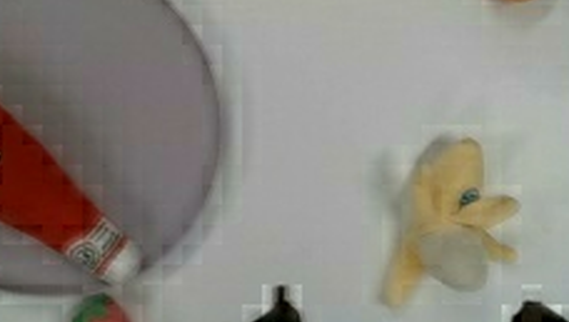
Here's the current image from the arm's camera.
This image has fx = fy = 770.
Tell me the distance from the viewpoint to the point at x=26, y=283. approximately 21.8 inches
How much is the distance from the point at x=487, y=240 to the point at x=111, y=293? approximately 11.0 inches
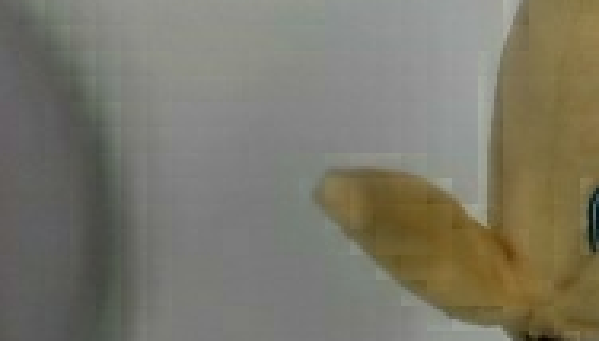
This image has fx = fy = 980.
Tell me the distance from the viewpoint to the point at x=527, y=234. approximately 6.8 inches
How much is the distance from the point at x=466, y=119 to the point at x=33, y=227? approximately 5.3 inches
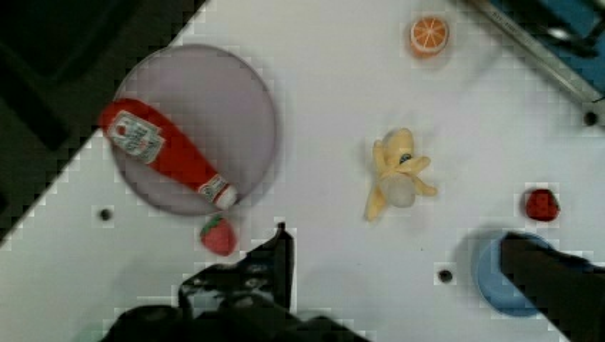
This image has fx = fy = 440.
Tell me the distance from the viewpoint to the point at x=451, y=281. approximately 22.3 inches
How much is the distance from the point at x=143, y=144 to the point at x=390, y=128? approximately 12.0 inches
